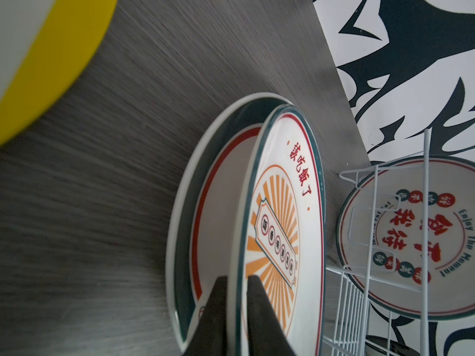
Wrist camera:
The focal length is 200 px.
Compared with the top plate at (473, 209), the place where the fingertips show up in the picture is lower.
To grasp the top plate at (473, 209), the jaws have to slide right.
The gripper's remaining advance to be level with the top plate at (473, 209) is 13 cm.
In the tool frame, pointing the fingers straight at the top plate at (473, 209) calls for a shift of 28 cm right and 5 cm down.
